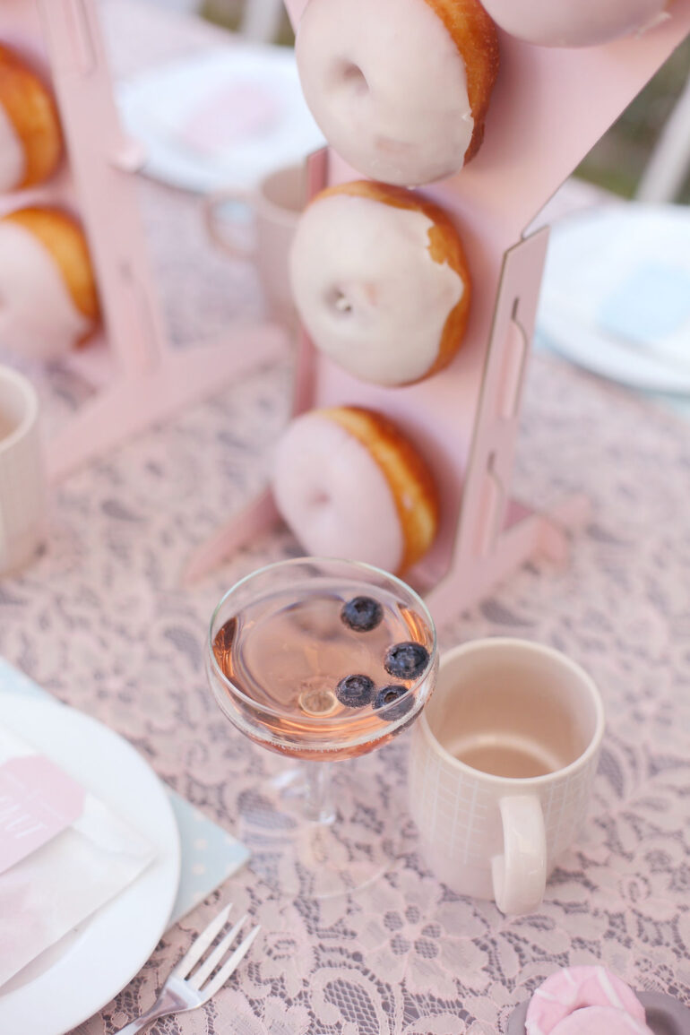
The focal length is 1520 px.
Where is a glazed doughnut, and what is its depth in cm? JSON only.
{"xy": [381, 281], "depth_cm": 65.2}
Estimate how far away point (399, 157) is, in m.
0.620
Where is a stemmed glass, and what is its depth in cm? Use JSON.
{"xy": [321, 712], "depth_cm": 61.7}
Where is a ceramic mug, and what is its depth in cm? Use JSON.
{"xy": [503, 768], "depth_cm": 66.0}
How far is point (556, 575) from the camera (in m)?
0.805
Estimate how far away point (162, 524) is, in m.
0.816
